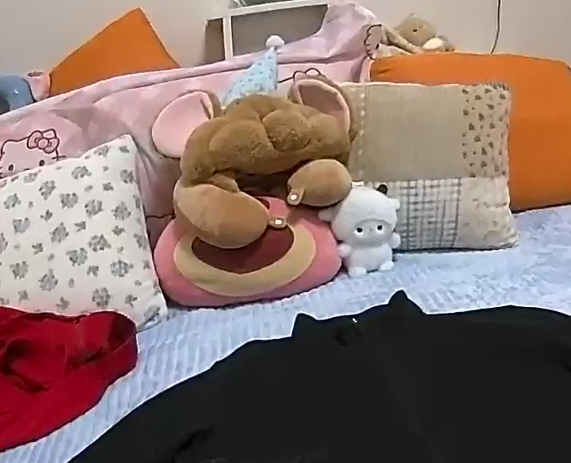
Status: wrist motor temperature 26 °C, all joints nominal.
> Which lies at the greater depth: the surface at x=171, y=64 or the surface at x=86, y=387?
The surface at x=171, y=64.
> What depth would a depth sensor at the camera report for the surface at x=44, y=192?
~92.4 centimeters.
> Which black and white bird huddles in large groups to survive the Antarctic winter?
The emperor penguin huddles in large groups to keep warm.
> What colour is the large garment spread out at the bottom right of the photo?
Black
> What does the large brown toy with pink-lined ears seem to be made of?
Soft plush fabric
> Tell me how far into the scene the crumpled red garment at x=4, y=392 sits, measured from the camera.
~67.7 centimeters.
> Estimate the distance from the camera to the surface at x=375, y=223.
~96.5 centimeters.
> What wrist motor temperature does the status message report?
26 °C
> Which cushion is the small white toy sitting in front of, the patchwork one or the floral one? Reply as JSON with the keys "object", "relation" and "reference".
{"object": "small white toy", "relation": "in front of", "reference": "patchwork cushion"}
